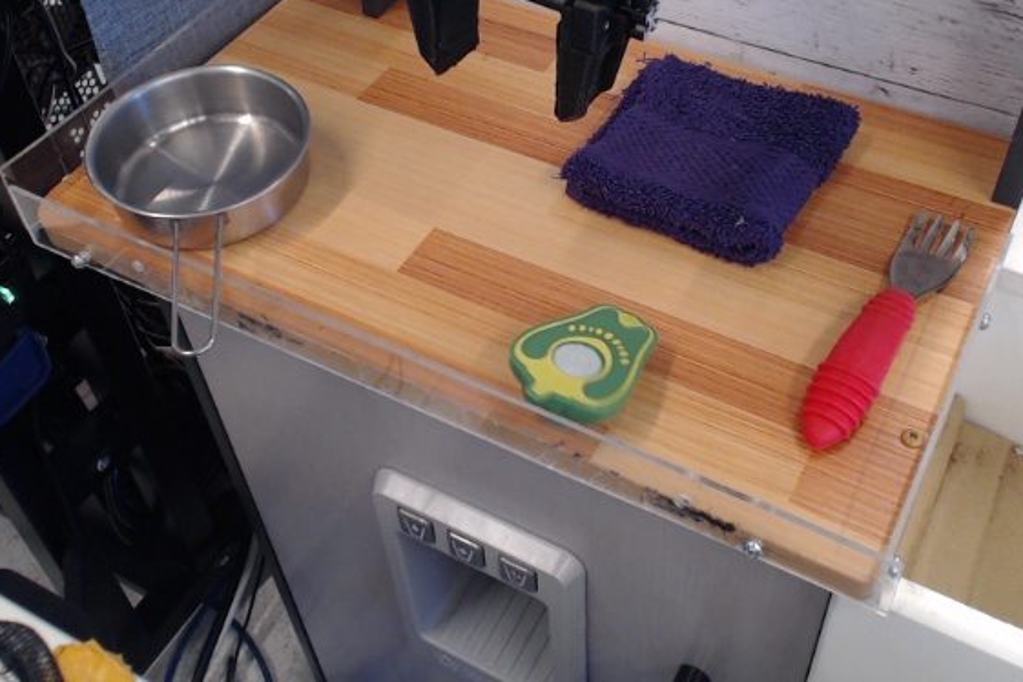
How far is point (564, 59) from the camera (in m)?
0.365
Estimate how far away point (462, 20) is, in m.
0.404
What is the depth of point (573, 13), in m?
0.351
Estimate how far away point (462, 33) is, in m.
0.407
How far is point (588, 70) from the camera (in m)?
0.362
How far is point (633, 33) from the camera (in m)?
0.355
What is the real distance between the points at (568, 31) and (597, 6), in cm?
1.5
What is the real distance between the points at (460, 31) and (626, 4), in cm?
7.8
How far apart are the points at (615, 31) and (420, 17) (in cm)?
7.4
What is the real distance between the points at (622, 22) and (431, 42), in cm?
7.7
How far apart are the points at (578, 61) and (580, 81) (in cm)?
0.8
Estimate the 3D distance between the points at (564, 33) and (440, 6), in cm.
5.4
